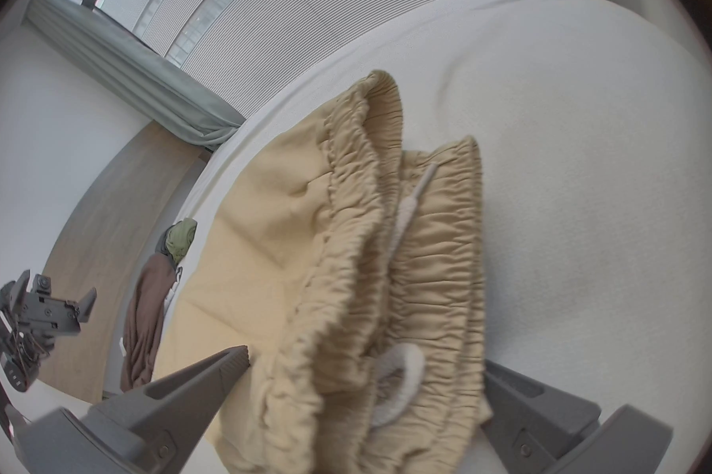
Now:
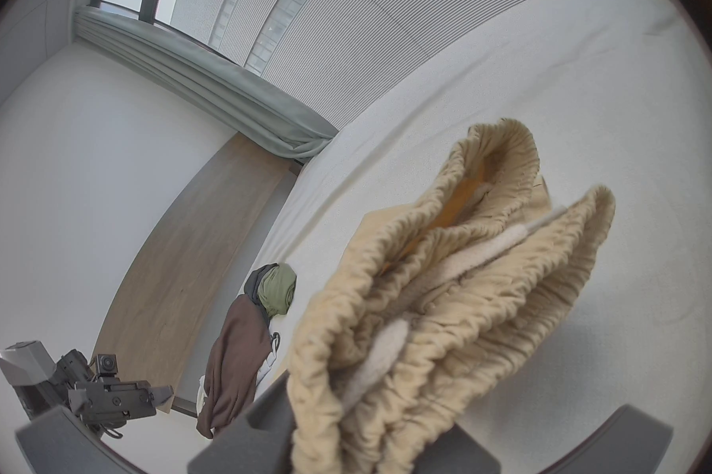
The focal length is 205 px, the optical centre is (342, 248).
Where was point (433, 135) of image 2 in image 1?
[295, 105]
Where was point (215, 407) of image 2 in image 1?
[132, 356]
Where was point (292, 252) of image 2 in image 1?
[197, 210]
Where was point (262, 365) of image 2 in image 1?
[168, 293]
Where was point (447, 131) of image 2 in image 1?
[303, 100]
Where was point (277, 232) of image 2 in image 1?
[186, 208]
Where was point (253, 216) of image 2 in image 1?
[164, 200]
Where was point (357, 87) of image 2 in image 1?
[265, 80]
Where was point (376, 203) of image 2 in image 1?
[253, 152]
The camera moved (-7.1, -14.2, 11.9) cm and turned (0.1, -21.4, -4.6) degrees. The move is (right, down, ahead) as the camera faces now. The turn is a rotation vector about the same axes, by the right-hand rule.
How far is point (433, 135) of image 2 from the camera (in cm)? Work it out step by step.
Match in image 1: (295, 105)
Lens distortion: too large to triangulate
Depth by eye ≈ 28.5 cm
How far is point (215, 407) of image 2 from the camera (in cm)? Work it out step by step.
Match in image 1: (132, 356)
Lens distortion: too large to triangulate
Depth by eye ≈ 33.9 cm
